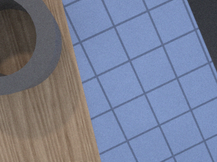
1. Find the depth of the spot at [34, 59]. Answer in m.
It's roughly 0.213 metres from the lens.
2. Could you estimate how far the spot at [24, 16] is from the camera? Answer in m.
Approximately 0.257 metres.
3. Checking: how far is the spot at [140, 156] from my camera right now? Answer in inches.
10.9 inches, roughly.
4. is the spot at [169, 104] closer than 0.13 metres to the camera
No
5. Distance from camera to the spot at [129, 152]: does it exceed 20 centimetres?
Yes
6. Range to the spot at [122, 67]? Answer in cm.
Looks like 27.1 centimetres.
